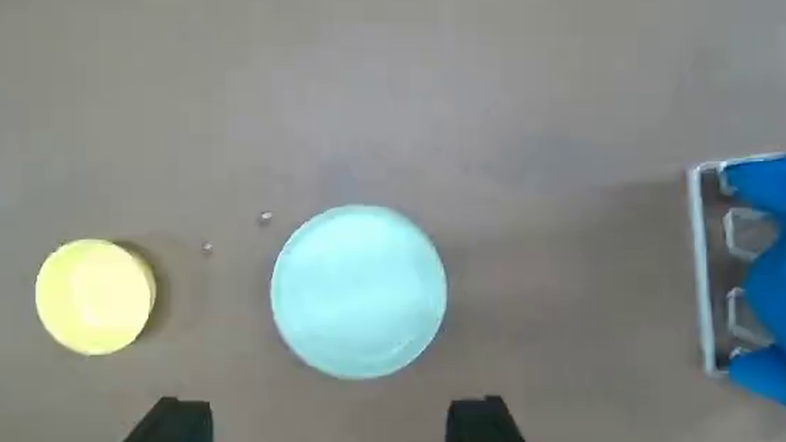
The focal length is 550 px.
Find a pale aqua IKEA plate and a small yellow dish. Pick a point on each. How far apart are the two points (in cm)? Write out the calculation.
Pale aqua IKEA plate: at (357, 291), depth ≈ 59.8 cm
Small yellow dish: at (93, 297), depth ≈ 59.8 cm
Difference in the image plane ≈ 28.8 cm
Depth difference = 59.8 - 59.8 = 0.0 cm
Distance = √(difference in the image plane² + depth difference²) = √(28.8² + 0.0²) = 28.8 cm
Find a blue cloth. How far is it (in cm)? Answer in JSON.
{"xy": [779, 273], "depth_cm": 47.0}
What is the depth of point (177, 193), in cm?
59.2
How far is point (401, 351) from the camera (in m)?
0.598
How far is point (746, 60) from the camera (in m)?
0.568
